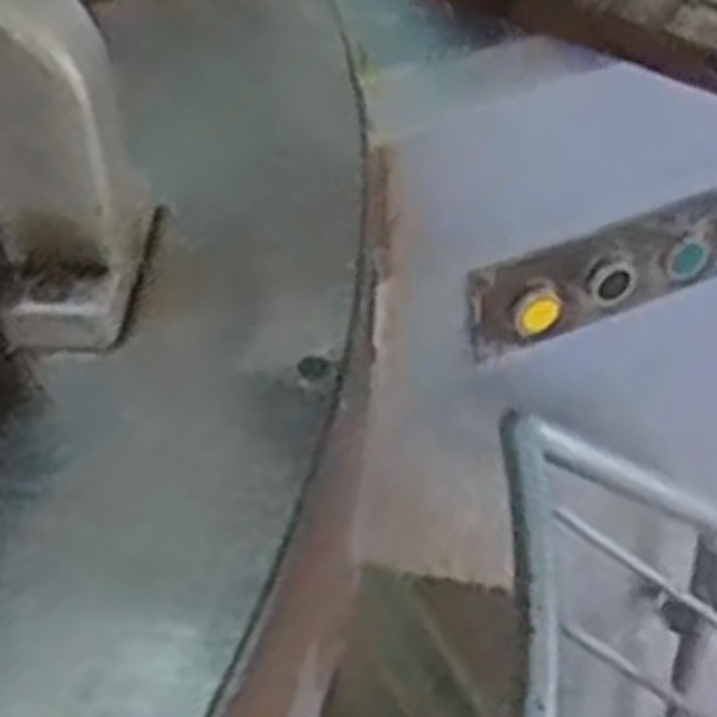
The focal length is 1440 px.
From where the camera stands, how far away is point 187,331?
1.686ft

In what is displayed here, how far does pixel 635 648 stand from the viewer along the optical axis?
1046mm

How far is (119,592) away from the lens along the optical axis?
43.7 centimetres

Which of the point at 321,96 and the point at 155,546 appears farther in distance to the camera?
the point at 321,96

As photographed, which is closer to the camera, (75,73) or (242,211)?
(75,73)

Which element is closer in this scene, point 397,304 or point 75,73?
point 75,73

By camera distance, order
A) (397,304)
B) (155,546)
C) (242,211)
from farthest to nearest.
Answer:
(397,304)
(242,211)
(155,546)

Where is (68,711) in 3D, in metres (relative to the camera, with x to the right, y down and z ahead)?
(-0.077, 0.095, 0.410)

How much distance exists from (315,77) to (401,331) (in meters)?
0.141

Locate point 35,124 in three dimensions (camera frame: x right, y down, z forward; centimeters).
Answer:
(-10.1, -7.4, 46.8)

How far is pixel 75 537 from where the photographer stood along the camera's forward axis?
0.451 m

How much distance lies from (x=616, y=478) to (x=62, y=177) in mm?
425

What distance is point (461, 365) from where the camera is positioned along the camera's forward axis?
73.6 centimetres

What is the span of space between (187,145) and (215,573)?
208mm

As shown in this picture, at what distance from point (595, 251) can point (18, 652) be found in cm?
42.2

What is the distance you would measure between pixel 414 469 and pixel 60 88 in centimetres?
40.7

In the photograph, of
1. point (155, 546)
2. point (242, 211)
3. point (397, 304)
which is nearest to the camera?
point (155, 546)

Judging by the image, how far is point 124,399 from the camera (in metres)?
0.491

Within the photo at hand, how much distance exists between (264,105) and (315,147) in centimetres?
3.8

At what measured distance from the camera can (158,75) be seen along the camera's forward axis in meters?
0.620

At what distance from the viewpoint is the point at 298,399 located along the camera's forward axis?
48.9 centimetres

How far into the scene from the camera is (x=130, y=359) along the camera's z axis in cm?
50.3

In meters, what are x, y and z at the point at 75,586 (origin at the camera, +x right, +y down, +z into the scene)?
(-0.081, 0.066, 0.439)
